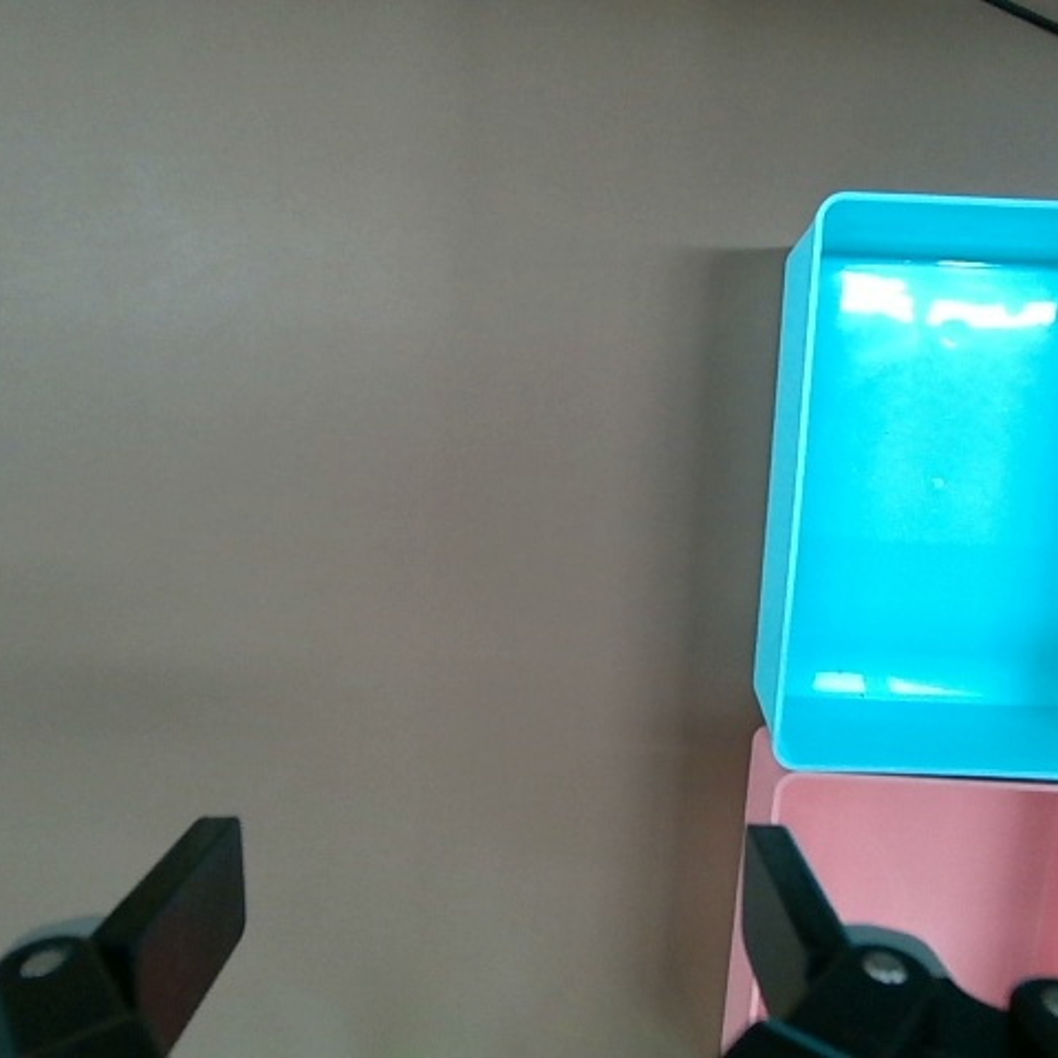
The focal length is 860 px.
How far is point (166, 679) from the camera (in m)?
0.595
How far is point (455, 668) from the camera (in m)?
0.591
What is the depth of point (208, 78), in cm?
53.7
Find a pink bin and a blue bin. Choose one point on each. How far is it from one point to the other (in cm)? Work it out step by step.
Pink bin: at (1023, 880), depth: about 60.6 cm
Blue bin: at (1015, 380), depth: about 55.8 cm
Gap across the image: about 35.1 cm
Depth gap = 60.6 - 55.8 = 4.8 cm
Distance = sqrt(gap across the image^2 + depth gap^2) = sqrt(35.1^2 + 4.8^2) = 35.4 cm
